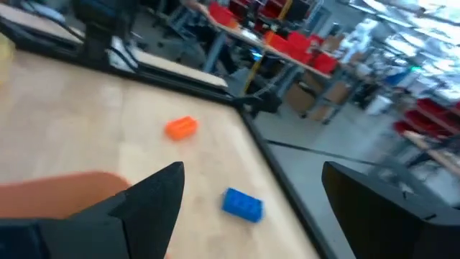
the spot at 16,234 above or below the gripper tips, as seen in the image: Below.
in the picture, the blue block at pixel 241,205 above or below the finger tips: Below.
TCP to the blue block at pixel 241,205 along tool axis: 7.6 in.
